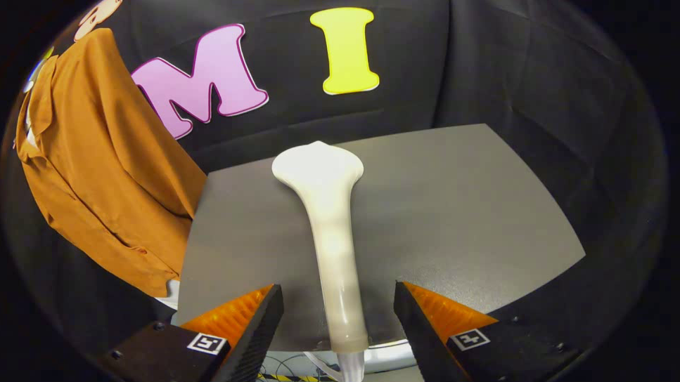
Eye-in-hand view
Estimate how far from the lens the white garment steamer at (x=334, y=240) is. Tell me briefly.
Roughly 21.4 cm from the viewpoint.
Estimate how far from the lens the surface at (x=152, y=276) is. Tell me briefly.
Roughly 32.2 cm from the viewpoint.
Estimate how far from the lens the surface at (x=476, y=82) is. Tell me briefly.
Roughly 51.7 cm from the viewpoint.
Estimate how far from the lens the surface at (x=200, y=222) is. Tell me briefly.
Roughly 28.0 cm from the viewpoint.
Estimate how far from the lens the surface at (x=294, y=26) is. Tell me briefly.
Roughly 40.7 cm from the viewpoint.
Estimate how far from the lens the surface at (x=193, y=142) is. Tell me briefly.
Roughly 62.8 cm from the viewpoint.
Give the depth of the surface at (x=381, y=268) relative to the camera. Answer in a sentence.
Its depth is about 21.2 cm.
